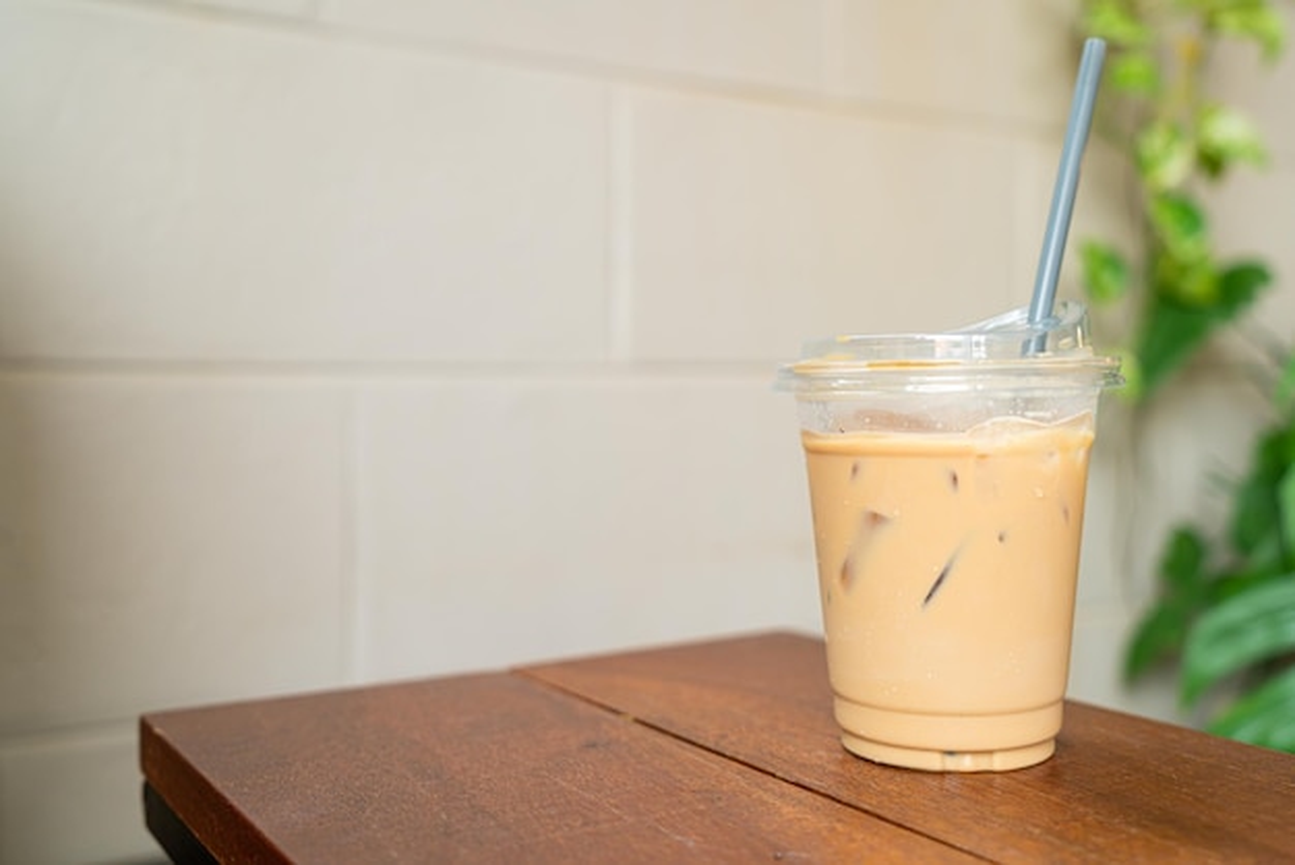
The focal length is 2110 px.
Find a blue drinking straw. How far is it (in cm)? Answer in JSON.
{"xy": [1064, 191], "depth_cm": 61.4}
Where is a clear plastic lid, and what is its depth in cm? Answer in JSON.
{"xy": [956, 356], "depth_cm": 59.0}
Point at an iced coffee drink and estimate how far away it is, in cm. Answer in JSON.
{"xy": [950, 539], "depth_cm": 58.6}
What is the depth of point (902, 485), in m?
0.589
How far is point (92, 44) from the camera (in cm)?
83.2
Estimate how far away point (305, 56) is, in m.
0.886
